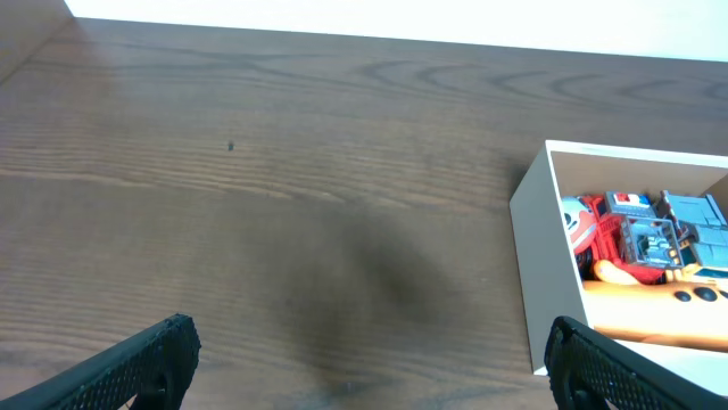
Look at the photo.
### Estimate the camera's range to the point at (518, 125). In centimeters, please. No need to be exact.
about 50 cm

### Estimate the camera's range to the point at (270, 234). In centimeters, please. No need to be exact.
about 39 cm

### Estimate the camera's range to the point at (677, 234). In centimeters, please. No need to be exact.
about 32 cm

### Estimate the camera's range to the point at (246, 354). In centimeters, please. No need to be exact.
about 32 cm

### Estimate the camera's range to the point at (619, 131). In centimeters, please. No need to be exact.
about 50 cm

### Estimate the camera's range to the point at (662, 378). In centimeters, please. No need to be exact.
about 6 cm

